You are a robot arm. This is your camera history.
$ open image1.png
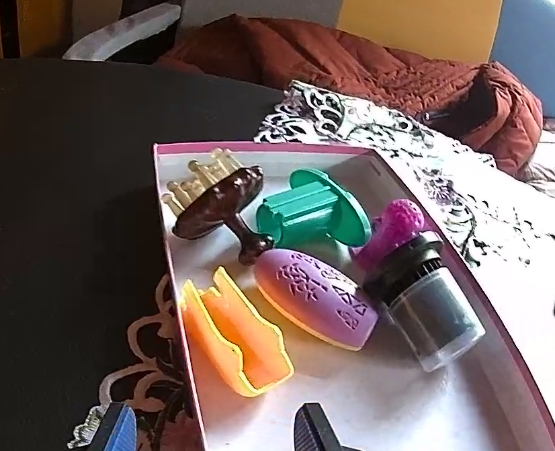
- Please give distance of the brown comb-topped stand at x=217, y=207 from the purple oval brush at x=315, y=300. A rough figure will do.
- 7 cm
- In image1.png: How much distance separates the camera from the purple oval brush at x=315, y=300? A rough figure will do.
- 21 cm
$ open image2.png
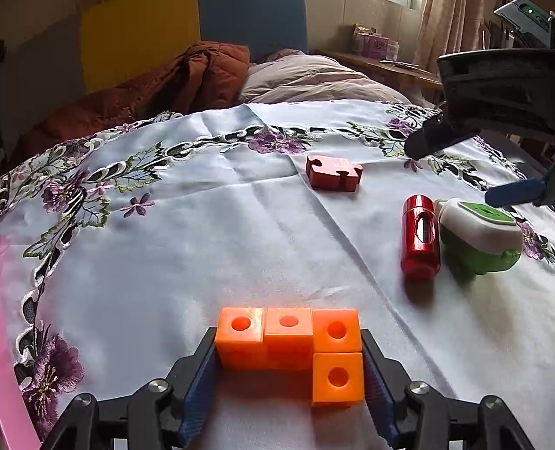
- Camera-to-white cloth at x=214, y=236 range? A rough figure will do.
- 17 cm
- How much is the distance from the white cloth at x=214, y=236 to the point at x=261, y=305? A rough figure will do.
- 6 cm
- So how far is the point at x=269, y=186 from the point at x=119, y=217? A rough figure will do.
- 12 cm
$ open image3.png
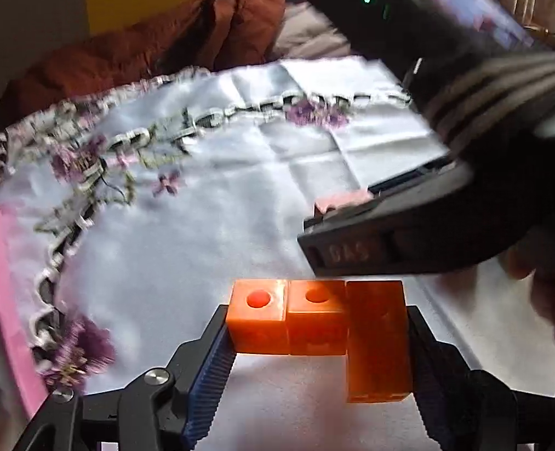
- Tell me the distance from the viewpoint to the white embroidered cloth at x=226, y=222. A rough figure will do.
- 21 cm
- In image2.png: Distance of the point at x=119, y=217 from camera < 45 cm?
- Yep
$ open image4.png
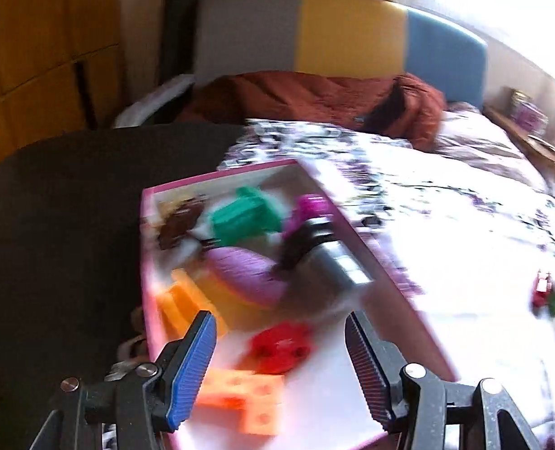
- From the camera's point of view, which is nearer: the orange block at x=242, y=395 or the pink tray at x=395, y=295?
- The orange block
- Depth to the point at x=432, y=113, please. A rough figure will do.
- 63 cm
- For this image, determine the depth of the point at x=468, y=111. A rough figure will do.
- 76 cm
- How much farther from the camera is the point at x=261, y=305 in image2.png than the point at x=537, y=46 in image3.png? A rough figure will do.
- 6 cm
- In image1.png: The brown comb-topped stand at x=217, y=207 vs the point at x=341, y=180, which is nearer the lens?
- The brown comb-topped stand at x=217, y=207
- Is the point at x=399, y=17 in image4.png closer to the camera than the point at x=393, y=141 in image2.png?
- Nope
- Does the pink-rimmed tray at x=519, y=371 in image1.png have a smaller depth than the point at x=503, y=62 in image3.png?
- Nope
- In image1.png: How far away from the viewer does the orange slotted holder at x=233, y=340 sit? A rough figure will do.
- 19 cm
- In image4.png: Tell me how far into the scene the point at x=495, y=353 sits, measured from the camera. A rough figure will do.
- 18 cm
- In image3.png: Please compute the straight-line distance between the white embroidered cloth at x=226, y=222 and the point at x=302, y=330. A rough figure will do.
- 12 cm
